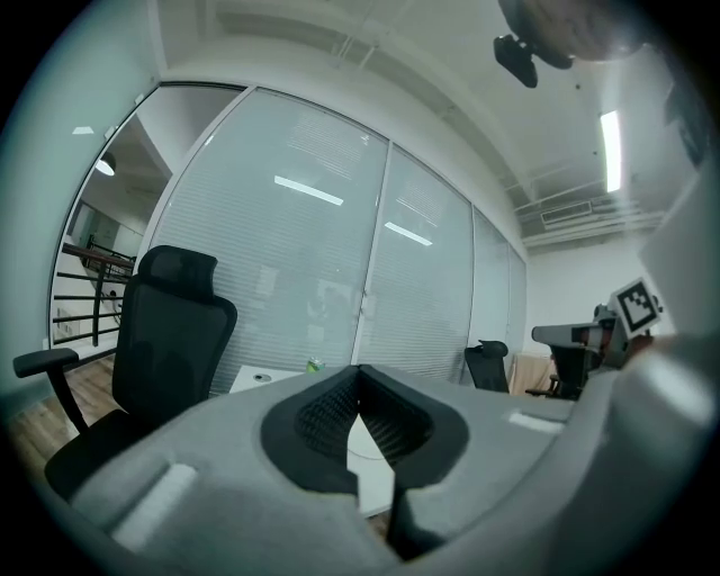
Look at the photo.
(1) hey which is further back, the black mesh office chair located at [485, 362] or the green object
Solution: the black mesh office chair
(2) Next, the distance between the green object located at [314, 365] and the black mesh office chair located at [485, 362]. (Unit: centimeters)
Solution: roughly 141.3cm
